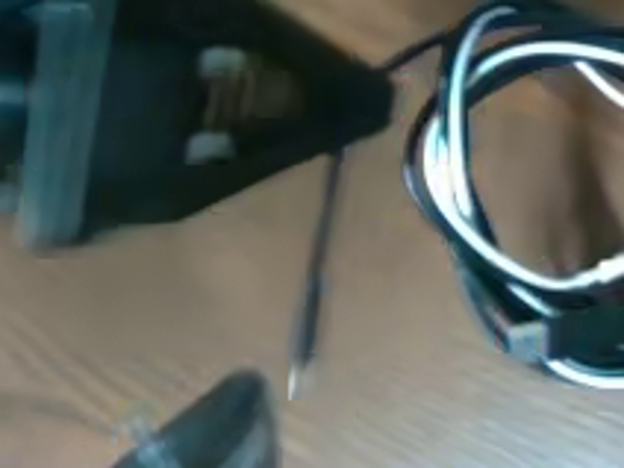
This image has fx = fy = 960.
**Question:** Seen from the camera, which is farther off, the spot at pixel (x=166, y=195) or the spot at pixel (x=613, y=163)? Answer in JSON.
**Answer:** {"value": "spot at pixel (x=613, y=163)"}

**Question:** Between the spot at pixel (x=310, y=257) and the spot at pixel (x=263, y=154), which is at greater depth? Answer in JSON.
**Answer:** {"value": "spot at pixel (x=310, y=257)"}

**Question:** For this image, determine the depth of the spot at pixel (x=298, y=7). [millimetres] Answer in JSON.
**Answer:** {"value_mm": 437}

**Question:** The spot at pixel (x=316, y=222) and the spot at pixel (x=263, y=154): distance? [millimetres] Answer in JSON.
**Answer:** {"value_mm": 159}

**Question:** What is the true 3D distance from the spot at pixel (x=613, y=163) to the spot at pixel (x=298, y=7)? [millimetres] Answer in JSON.
**Answer:** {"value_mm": 173}

**Question:** Along the viewing direction, how far away is the spot at pixel (x=130, y=366)? [millimetres] Answer in JSON.
**Answer:** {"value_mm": 456}

**Question:** Can you tell how far the spot at pixel (x=316, y=222) is from the camera? [millimetres] Answer in JSON.
**Answer:** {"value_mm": 409}

